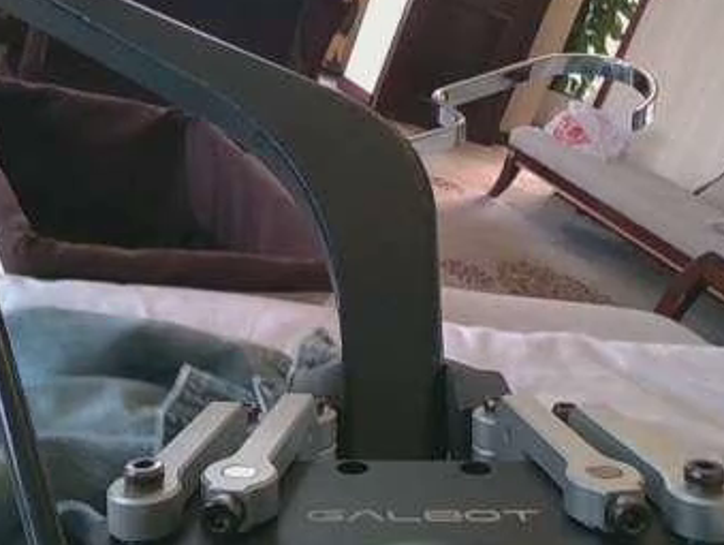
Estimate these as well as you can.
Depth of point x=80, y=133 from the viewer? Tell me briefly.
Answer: About 1.013 metres from the camera.
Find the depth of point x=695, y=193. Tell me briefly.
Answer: 4.013 metres from the camera.
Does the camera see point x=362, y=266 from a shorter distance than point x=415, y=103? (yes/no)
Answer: Yes
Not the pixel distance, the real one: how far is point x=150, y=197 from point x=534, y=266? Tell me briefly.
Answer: Around 2.510 metres, point to point.
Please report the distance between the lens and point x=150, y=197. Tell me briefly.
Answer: Depth: 1.087 metres.
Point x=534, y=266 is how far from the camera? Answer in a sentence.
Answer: The depth is 3.399 metres.
